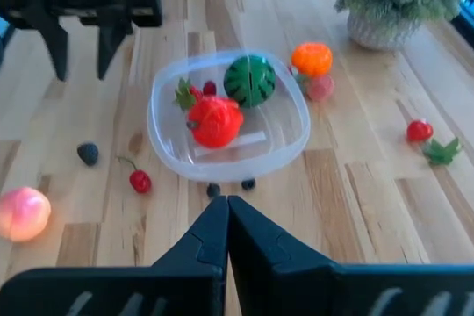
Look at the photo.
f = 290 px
I need the approach-axis distance from the fingertips to the green melon. [meters] Number only. -> 0.247
Say whether the blackberry seen at column 87, row 149 is less than 0.4 m from the pincer tips. Yes or no? -> yes
What advance is still needed to bring the fingertips level with the red tomato seen at column 420, row 130? [meters] Number only. -> 0.217
